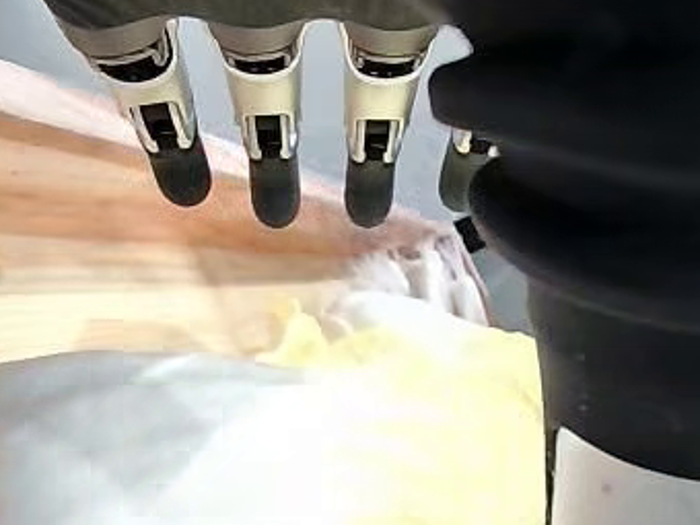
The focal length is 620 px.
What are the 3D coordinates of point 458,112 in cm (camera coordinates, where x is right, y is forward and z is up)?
(1.1, 6.5, 1.4)

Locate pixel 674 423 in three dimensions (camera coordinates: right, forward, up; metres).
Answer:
(0.031, 0.058, -0.015)

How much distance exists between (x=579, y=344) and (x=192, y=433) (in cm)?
10.2

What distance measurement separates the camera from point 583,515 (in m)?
0.071

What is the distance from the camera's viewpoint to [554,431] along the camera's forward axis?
0.072 meters

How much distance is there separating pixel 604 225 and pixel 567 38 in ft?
0.050

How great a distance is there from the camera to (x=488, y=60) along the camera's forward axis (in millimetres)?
60

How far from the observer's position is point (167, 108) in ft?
0.461

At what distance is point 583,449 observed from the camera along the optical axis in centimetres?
6.8

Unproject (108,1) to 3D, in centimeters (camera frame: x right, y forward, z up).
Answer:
(-3.5, 9.7, 3.7)

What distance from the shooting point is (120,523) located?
0.117m

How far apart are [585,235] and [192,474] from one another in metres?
0.107

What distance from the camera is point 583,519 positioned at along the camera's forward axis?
2.82 inches

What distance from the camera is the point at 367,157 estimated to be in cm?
16.9

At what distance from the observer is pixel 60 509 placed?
0.111 meters
